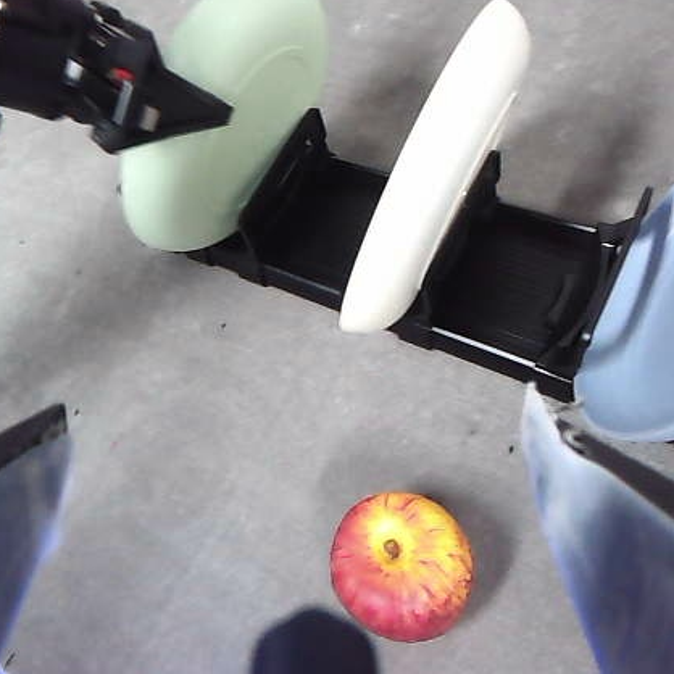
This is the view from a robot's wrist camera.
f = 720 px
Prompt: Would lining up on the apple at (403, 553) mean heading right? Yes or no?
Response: yes

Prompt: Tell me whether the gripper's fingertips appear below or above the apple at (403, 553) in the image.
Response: above

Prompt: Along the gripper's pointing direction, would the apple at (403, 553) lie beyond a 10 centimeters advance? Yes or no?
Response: yes

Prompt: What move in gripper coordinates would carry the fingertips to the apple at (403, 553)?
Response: right 5.1 centimeters, down 18.4 centimeters, forward 17.4 centimeters

